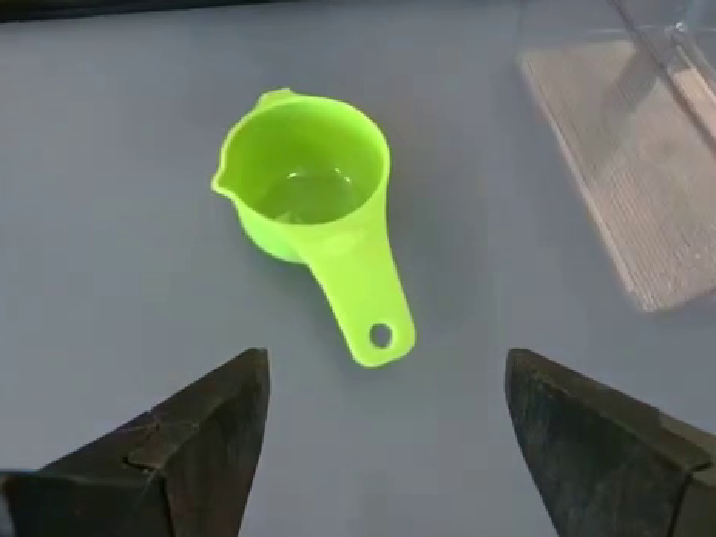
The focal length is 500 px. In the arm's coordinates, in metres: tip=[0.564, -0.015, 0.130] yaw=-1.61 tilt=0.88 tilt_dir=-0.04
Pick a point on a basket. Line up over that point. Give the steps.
Basket: at (679, 155)
Spot straight below the gripper: (367, 465)
Offset right in the picture ~ 0.179 m
Offset up in the picture ~ 0.163 m
Picture right, in the arm's axes = (cos(yaw), sin(yaw)) = (cos(-1.61), sin(-1.61)) = (-0.039, -0.999)
Picture up, in the arm's axes = (-sin(yaw), cos(yaw)) = (0.999, -0.039)
Move = offset right * picture right + offset up * picture up = 0.179 * (-0.039, -0.999) + 0.163 * (0.999, -0.039) = (0.156, -0.185) m
Goal = tip + move = (0.564, -0.015) + (0.156, -0.185) = (0.720, -0.200) m
Distance to move = sqrt(0.156**2 + (-0.185)**2) = 0.242 m
Lined up already (within 0.02 m)? 0.242 >= 0.02, so no
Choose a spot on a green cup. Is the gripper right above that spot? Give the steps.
Green cup: at (310, 178)
Spot straight below the gripper: (367, 465)
Offset right in the picture ~ -0.028 m
Offset up in the picture ~ 0.140 m
Picture right, in the arm's axes = (cos(yaw), sin(yaw)) = (cos(-1.61), sin(-1.61)) = (-0.039, -0.999)
Picture up, in the arm's axes = (-sin(yaw), cos(yaw)) = (0.999, -0.039)
Move = offset right * picture right + offset up * picture up = -0.028 * (-0.039, -0.999) + 0.140 * (0.999, -0.039) = (0.141, 0.023) m
Goal = tip + move = (0.564, -0.015) + (0.141, 0.023) = (0.705, 0.008) m
Distance to move = sqrt(0.141**2 + 0.023**2) = 0.143 m
Lined up (within 0.02 m)? 0.143 >= 0.02, so no
